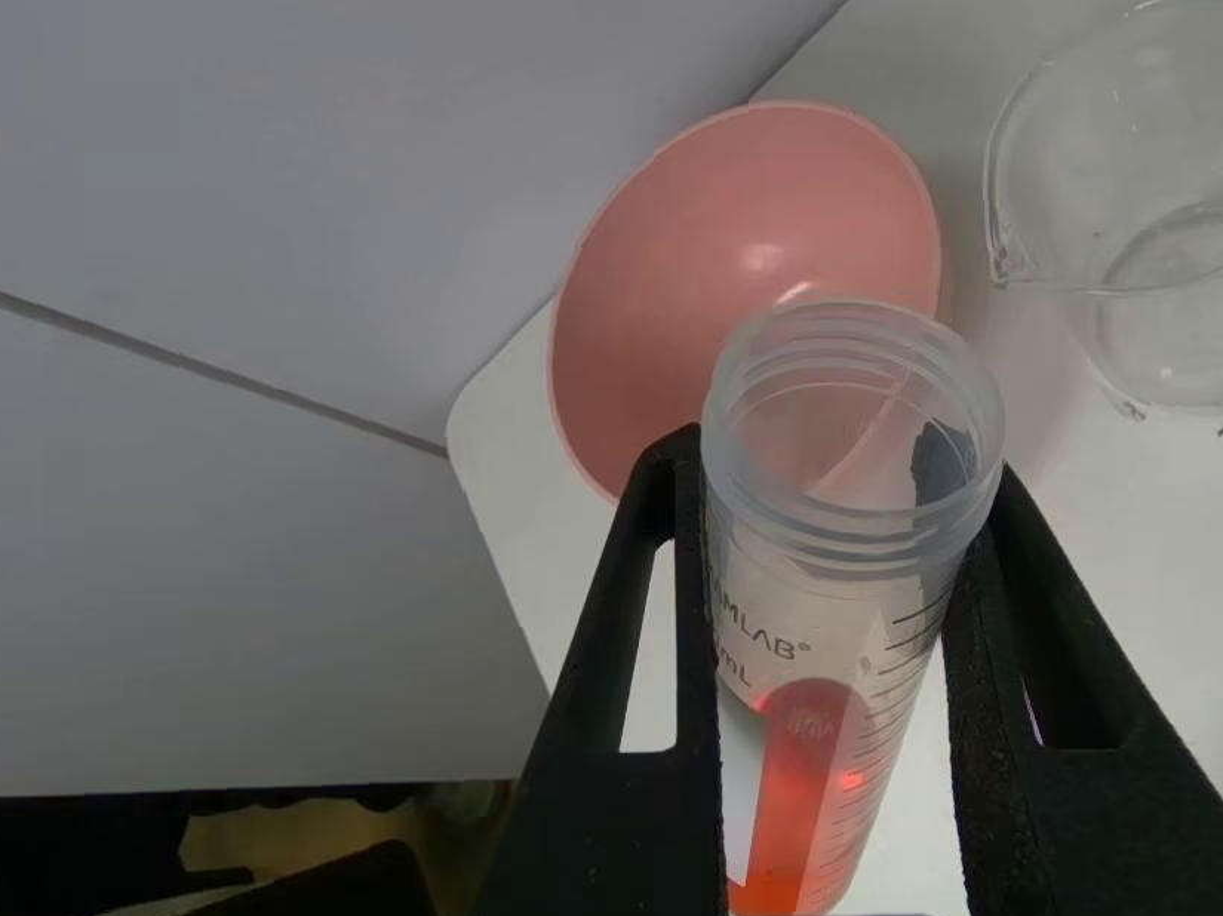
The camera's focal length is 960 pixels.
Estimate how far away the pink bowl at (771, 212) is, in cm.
33.6
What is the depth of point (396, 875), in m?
0.914
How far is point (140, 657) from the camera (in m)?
0.545
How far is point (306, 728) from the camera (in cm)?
70.8
